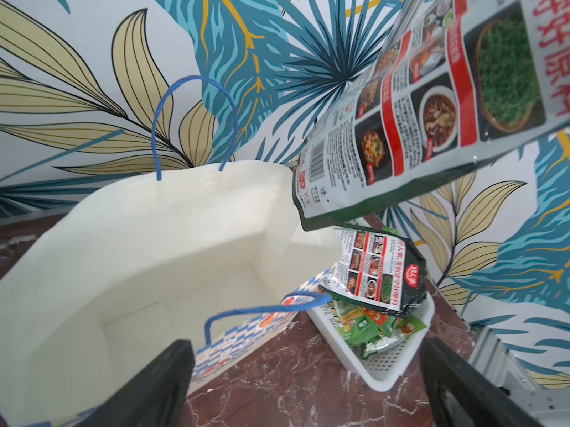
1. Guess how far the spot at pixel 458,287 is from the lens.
70.5 centimeters
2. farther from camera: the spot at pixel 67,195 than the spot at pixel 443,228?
no
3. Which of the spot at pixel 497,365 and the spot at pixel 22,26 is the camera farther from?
the spot at pixel 497,365
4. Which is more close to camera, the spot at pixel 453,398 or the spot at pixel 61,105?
the spot at pixel 453,398
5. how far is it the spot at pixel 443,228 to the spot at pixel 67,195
94.0 centimeters
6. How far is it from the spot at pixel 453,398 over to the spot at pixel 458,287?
81.8 centimeters
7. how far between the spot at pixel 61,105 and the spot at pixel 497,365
108.5 centimeters
